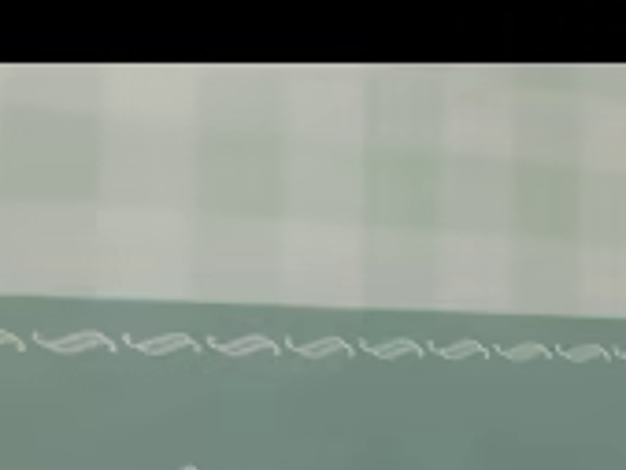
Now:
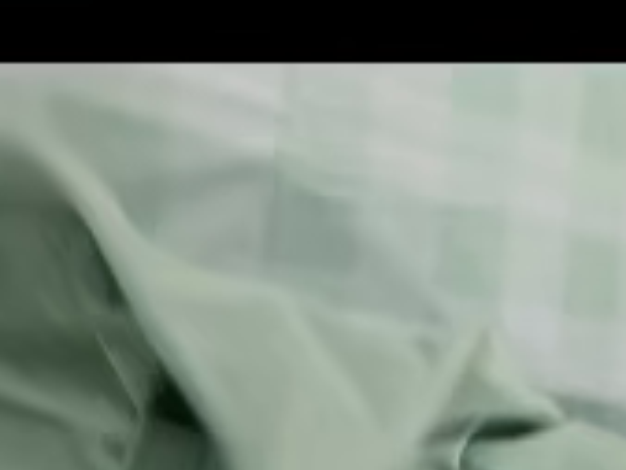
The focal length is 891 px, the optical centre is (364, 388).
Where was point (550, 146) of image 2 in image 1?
out of view
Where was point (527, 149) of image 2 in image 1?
out of view
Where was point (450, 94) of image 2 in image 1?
out of view
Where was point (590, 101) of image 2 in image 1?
out of view
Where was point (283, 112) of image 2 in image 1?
out of view
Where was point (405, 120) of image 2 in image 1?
out of view
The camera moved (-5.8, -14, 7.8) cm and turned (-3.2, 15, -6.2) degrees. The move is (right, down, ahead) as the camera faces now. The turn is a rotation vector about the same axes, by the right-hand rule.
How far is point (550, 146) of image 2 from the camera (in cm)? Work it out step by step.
In image 1: out of view, so can't triangulate
Estimated depth ≈ 39.8 cm
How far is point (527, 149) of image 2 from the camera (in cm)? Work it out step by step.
In image 1: out of view, so can't triangulate
Estimated depth ≈ 39.0 cm
